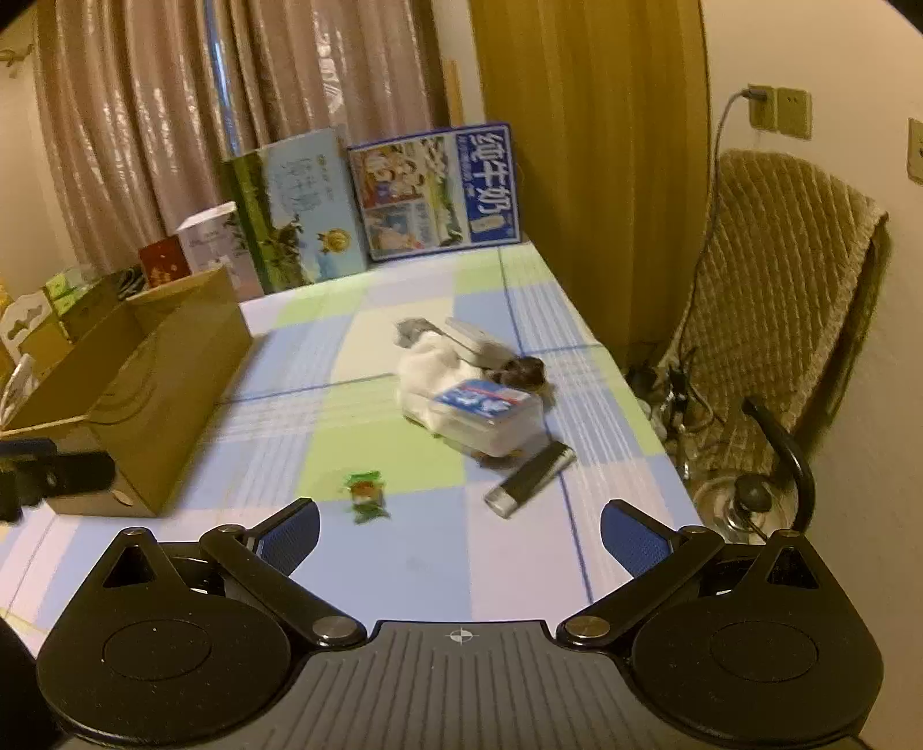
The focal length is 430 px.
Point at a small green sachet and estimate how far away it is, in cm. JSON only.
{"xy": [365, 494], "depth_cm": 32.6}
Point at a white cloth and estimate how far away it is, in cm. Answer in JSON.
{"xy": [424, 370], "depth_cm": 40.1}
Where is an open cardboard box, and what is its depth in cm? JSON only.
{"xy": [168, 375], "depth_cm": 38.7}
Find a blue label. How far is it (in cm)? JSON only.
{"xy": [491, 413], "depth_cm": 31.7}
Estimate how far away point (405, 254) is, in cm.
76.0
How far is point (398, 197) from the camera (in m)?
0.695
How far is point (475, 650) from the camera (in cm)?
5.3
